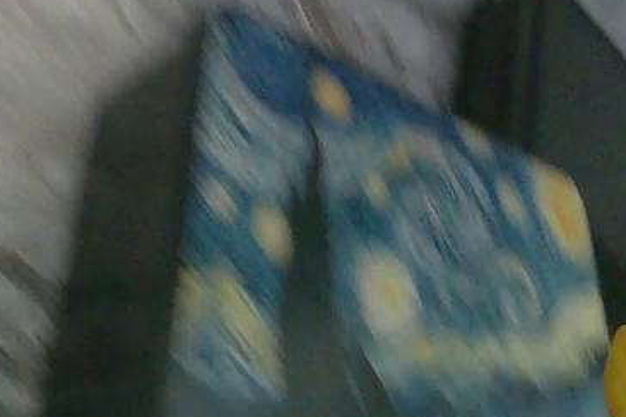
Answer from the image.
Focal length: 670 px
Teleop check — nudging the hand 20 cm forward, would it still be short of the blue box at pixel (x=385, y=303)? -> no
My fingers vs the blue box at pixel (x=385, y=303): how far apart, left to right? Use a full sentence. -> To line the gripper up with the blue box at pixel (x=385, y=303), it needs to move 0.042 m to the right.
